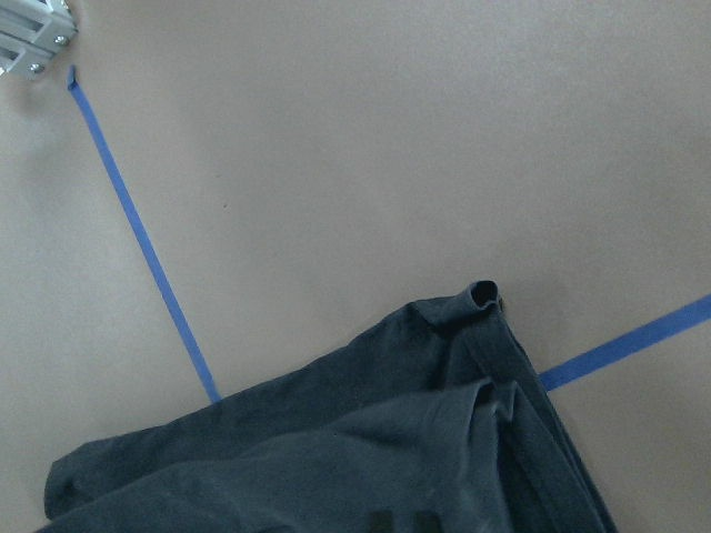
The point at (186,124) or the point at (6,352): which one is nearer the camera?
The point at (186,124).
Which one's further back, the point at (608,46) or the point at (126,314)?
The point at (126,314).
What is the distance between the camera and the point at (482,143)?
275 millimetres.
